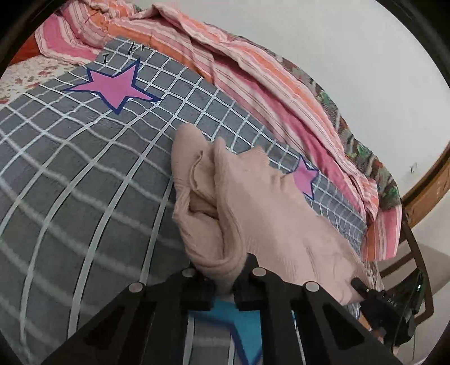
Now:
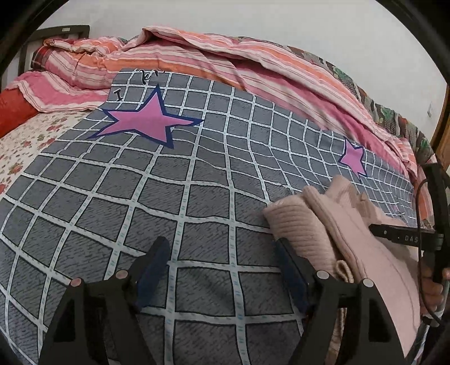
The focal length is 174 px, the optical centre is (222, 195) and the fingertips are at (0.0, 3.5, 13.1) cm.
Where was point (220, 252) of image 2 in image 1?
[105, 196]
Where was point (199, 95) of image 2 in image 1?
[168, 76]
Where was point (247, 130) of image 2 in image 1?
[197, 119]
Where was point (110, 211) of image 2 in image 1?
[49, 145]
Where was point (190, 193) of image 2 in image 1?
[109, 149]
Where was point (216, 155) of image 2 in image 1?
[151, 129]
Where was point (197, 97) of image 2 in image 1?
[166, 78]
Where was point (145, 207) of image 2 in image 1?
[73, 145]
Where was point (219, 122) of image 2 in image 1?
[174, 105]
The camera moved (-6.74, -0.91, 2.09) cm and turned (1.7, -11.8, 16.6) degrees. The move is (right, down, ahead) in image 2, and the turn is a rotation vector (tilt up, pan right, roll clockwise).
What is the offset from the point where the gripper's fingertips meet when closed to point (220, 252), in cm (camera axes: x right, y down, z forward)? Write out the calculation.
Same point in image 1: (105, 196)
Lens distortion: too large to triangulate
Depth ≈ 11.3 cm
Right of the camera ≈ -0.2 cm
Down from the camera ≈ 3.9 cm
From the fingertips = (right, down, depth) - fingertips = (-0.2, 3.9, 11.3) - (0.0, 3.5, 13.1) = (-0.2, 0.4, -1.8) cm
Would the fingertips close on that exact spot? yes
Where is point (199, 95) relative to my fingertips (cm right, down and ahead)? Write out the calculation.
Same point in image 1: (168, 76)
Lens distortion: too large to triangulate
Depth ≈ 28.0 cm
Right of the camera ≈ -4.3 cm
Down from the camera ≈ -18.6 cm
From the fingertips = (right, down, depth) - fingertips = (-4.3, -18.6, 28.0) - (0.0, 3.5, 13.1) = (-4.3, -22.1, 14.9) cm
Would the fingertips close on that exact spot? no
